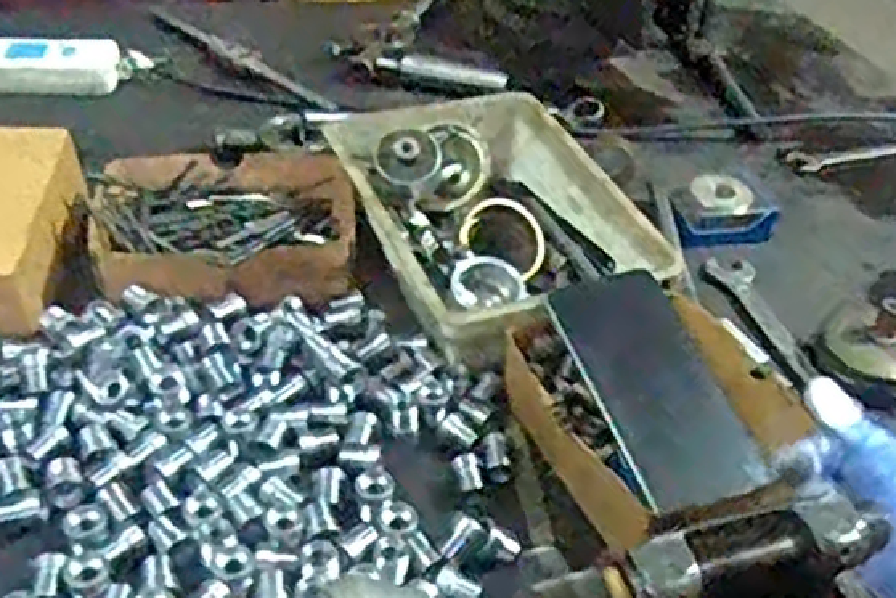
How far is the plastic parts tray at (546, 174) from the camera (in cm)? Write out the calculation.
Opposite edges: (376, 111), (497, 361)
Physical size: about 19.8 cm
Apparent size = sqrt((497 - 376)^2 + (361 - 111)^2) = 278 px
Focal length: about 1000 px
Distance = focal length * physical size / apparent size = 1000 * 19.8 / 278 = 71.2 cm
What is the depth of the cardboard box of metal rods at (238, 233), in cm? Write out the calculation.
Opposite edges: (87, 231), (356, 226)
Physical size: about 18.9 cm
Apparent size = sqrt((356 - 87)^2 + (231 - 226)^2) = 269 px
Distance = focal length * physical size / apparent size = 1000 * 18.9 / 269 = 70.3 cm
